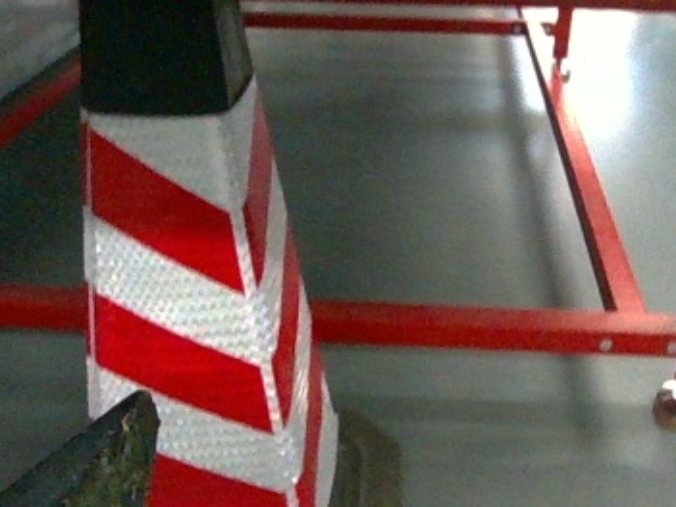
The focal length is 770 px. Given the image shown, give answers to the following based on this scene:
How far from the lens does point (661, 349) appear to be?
90.0 cm

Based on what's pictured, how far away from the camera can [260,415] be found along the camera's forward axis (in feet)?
2.045

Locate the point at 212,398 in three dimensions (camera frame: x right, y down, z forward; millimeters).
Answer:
(-97, 114, 617)

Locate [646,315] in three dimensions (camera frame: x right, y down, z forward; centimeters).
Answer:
(37.5, 7.5, 91.2)

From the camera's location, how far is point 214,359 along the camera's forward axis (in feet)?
1.975

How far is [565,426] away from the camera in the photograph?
965mm

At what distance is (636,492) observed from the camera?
2.856ft

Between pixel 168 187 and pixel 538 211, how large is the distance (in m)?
1.024

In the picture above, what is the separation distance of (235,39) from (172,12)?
2.31 inches

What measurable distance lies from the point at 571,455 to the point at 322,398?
34.9 cm

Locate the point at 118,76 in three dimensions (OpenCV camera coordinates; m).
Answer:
(-0.144, -0.117, 0.518)

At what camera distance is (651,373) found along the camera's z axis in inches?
40.88

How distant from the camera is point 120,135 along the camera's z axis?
21.02 inches

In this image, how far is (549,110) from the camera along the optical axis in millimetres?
1541

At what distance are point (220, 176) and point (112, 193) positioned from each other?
7.7 cm

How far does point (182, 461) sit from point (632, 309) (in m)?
0.580

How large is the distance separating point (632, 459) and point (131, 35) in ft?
2.453

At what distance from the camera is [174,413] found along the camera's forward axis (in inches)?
24.60
